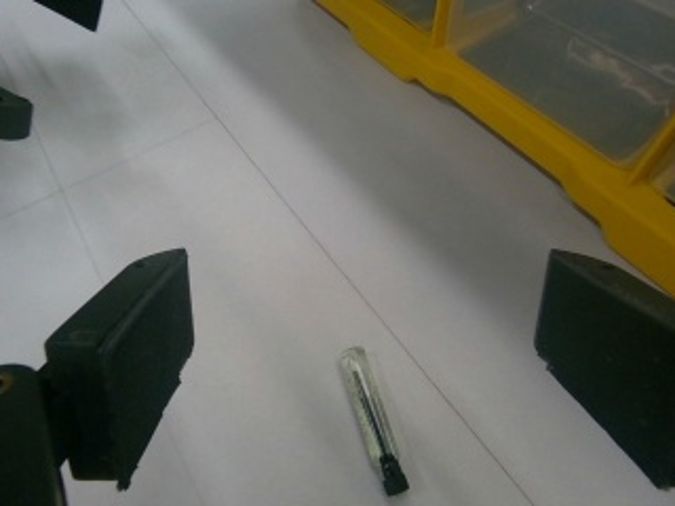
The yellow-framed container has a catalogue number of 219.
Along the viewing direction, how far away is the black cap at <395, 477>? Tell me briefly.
15.2 centimeters, roughly.
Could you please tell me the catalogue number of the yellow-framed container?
219
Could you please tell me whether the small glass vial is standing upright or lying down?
The small glass vial is lying down on its side.
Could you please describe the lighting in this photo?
Rather dim, with soft shadows
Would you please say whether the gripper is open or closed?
The gripper is open, with its jaws spread well apart.
